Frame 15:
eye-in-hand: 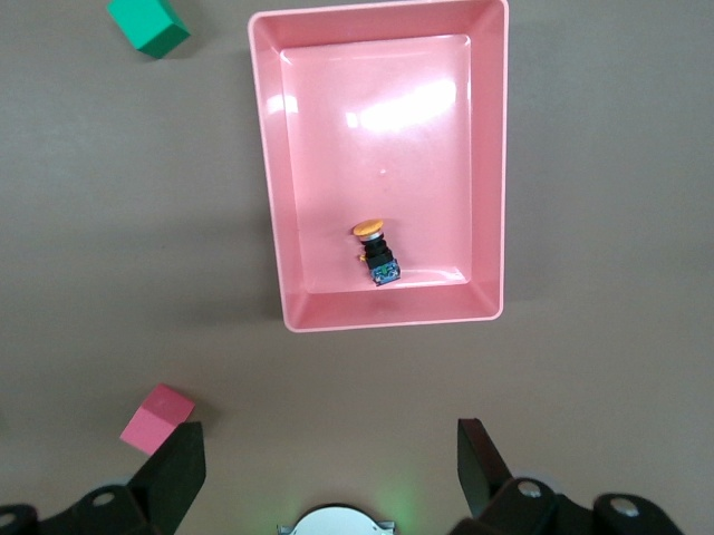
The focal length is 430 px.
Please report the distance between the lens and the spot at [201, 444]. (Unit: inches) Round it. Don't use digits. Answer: Six inches
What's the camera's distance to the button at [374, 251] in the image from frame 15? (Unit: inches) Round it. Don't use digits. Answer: Twenty-one inches
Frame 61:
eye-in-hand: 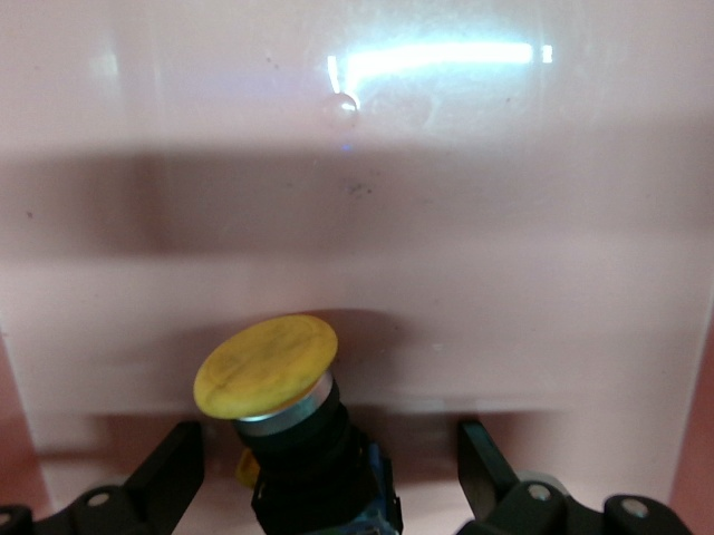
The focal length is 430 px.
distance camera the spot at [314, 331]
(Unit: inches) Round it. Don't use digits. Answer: Five inches
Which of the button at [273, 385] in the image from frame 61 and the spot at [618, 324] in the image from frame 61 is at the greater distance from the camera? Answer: The spot at [618, 324] in the image from frame 61
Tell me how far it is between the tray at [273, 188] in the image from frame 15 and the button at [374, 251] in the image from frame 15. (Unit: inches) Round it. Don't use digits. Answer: Six inches
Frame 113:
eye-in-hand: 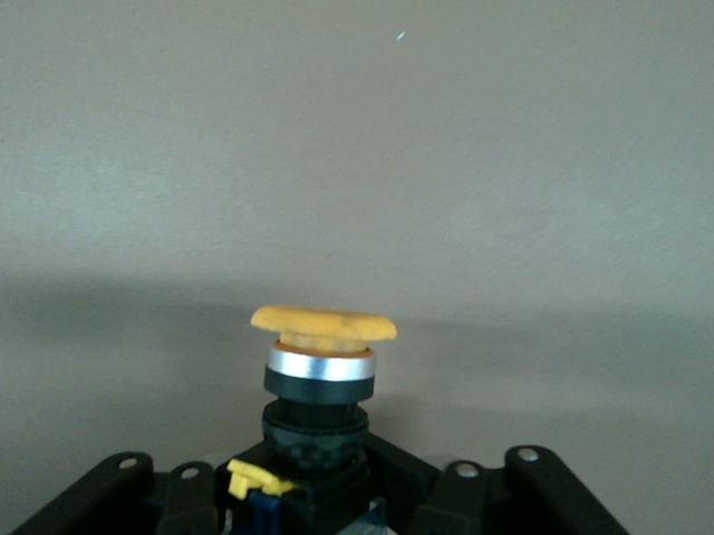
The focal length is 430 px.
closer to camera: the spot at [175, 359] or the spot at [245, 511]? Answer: The spot at [245, 511]
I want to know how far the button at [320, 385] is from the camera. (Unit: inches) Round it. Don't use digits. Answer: Four inches
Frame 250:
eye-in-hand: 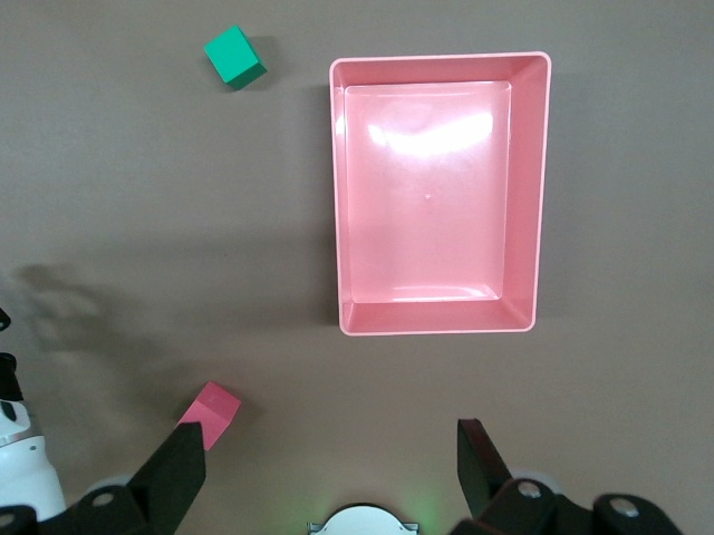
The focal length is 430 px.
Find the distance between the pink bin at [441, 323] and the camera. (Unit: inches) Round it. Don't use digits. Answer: Twenty-two inches
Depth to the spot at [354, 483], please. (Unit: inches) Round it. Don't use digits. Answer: Twenty-eight inches
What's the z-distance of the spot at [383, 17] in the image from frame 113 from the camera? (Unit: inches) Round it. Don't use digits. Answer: Eight inches
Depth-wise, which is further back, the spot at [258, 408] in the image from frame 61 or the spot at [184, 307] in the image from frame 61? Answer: The spot at [184, 307] in the image from frame 61
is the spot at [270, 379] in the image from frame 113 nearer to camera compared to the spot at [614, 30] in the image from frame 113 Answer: Yes
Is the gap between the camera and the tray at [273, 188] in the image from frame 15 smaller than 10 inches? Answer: No
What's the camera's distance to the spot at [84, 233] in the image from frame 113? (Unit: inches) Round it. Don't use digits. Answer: Eight inches
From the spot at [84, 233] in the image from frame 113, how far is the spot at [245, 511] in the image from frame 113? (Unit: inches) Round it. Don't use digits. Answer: Seven inches
